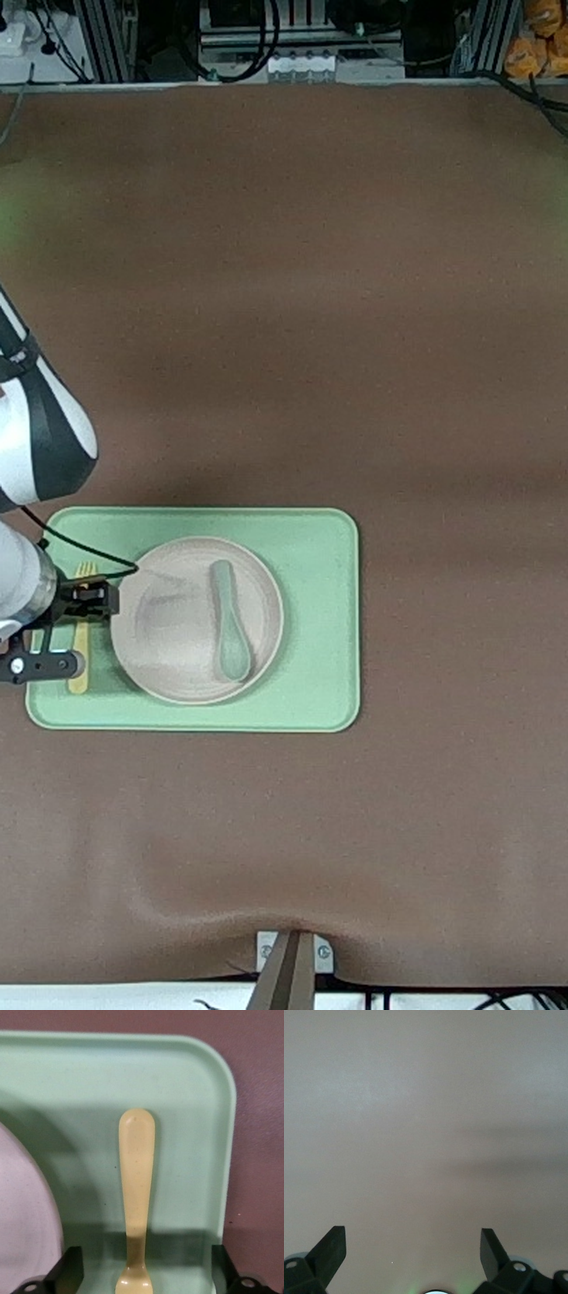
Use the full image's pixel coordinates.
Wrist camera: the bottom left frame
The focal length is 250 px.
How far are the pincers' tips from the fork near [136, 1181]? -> 5.1cm
